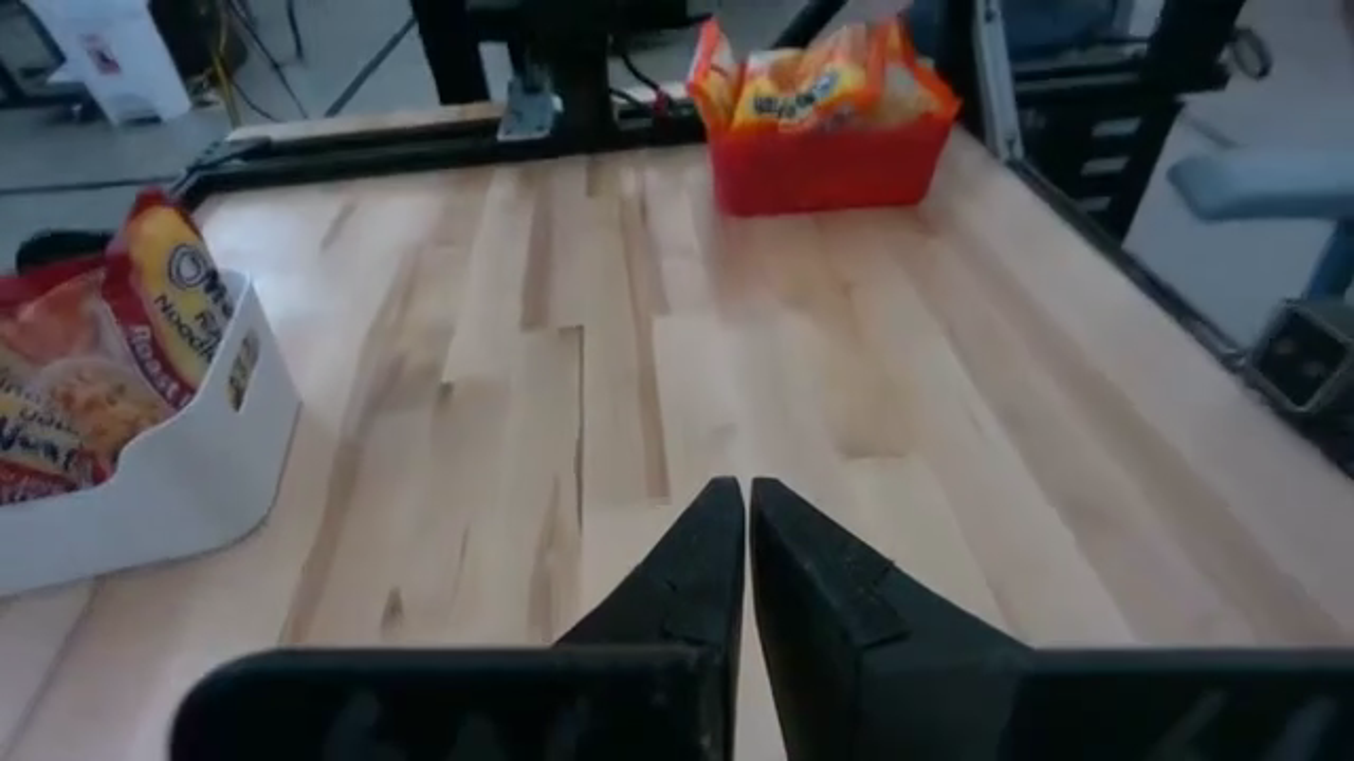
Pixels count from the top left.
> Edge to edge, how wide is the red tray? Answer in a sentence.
The red tray measures 6.0 cm across.
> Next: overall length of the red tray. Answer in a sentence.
End to end, the red tray spans about 17.0 cm.
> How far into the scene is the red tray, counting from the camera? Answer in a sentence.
The distance from the camera to the red tray is 52.3 cm.
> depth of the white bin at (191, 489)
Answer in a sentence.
The image puts the white bin at (191, 489) at a depth of 30.3 cm.
